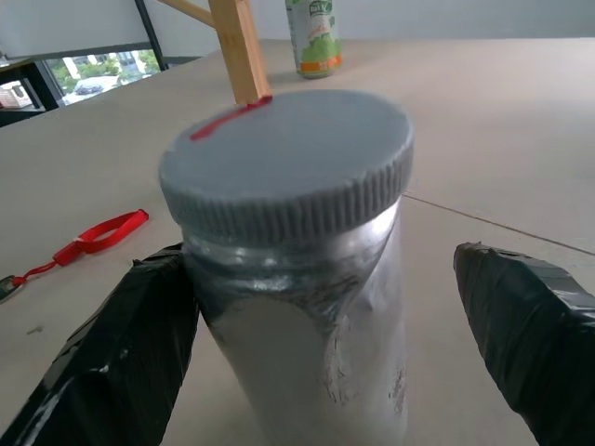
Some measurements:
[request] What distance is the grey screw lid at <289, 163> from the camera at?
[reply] About 6.2 cm.
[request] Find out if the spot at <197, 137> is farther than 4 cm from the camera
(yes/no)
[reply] Yes.
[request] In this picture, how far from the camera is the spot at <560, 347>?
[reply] About 6.0 cm.
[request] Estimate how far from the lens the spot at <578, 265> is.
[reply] About 16.4 cm.
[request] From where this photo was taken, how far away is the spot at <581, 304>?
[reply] About 6.0 cm.
